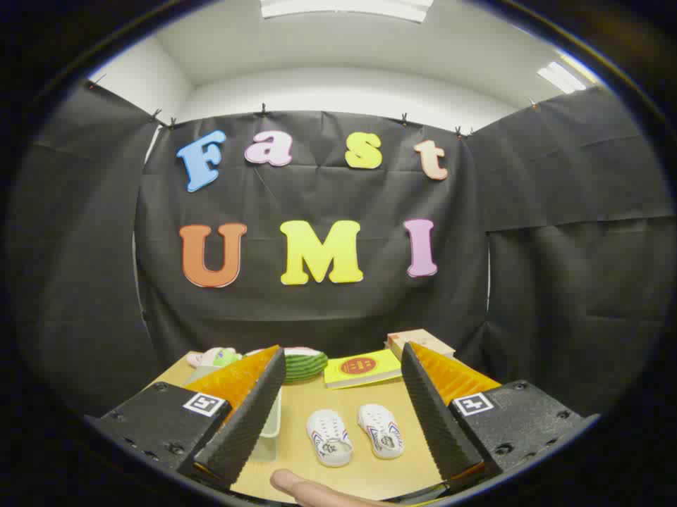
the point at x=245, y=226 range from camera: 0.892 metres
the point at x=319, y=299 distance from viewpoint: 0.932 metres
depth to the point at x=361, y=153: 0.992 metres
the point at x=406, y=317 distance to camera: 0.994 metres
